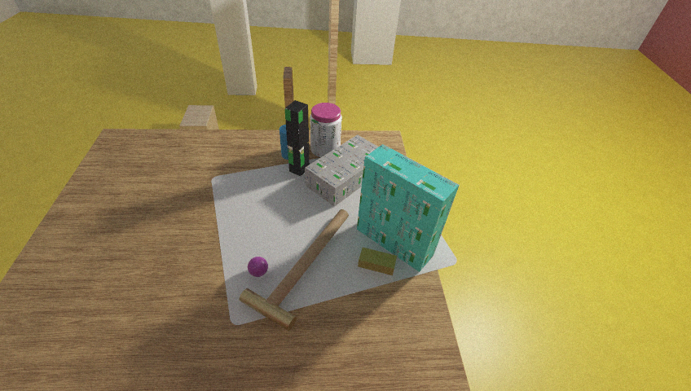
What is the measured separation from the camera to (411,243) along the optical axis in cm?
74.3

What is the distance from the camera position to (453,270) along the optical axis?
1786mm

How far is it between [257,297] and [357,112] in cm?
217.7

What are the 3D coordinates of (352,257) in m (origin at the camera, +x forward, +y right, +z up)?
(0.795, 0.015, -0.130)

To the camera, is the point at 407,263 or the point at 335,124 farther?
the point at 335,124

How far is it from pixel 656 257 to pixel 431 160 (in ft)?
4.10

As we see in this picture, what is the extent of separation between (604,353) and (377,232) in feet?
4.44

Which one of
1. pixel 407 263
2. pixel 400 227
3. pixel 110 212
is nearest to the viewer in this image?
pixel 400 227

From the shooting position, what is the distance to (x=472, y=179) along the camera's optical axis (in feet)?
7.38

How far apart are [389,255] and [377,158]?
208mm

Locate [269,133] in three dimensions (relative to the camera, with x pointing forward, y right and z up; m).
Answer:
(1.084, -0.219, 0.177)

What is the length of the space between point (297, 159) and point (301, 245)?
0.23m

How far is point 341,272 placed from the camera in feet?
2.52

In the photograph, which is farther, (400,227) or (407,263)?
(407,263)

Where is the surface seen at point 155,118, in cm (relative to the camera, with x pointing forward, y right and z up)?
(252.4, -127.6, 51.6)

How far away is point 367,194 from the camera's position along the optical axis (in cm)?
75.2

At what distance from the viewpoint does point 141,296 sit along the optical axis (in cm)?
70.8

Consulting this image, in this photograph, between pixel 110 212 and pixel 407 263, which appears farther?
pixel 110 212

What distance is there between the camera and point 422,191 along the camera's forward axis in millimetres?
646

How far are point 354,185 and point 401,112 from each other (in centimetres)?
194.0

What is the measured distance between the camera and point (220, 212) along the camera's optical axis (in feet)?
2.84

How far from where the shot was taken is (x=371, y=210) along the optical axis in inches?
30.40

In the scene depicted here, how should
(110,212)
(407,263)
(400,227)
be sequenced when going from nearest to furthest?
(400,227) < (407,263) < (110,212)
